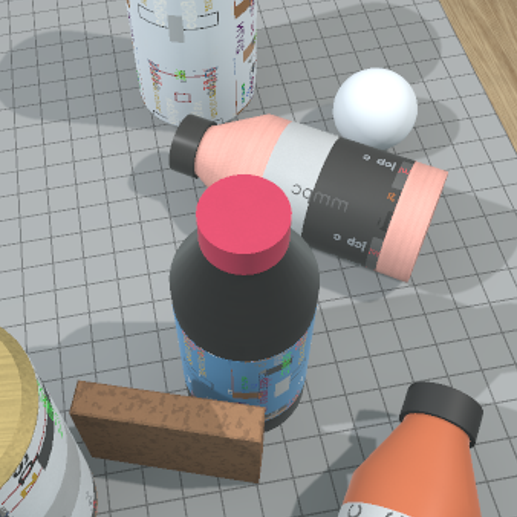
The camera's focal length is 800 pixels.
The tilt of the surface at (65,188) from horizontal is 0 degrees.
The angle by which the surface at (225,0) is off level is 90 degrees.
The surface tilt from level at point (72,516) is 90 degrees.
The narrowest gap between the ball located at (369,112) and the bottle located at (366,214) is 1.5 centimetres.
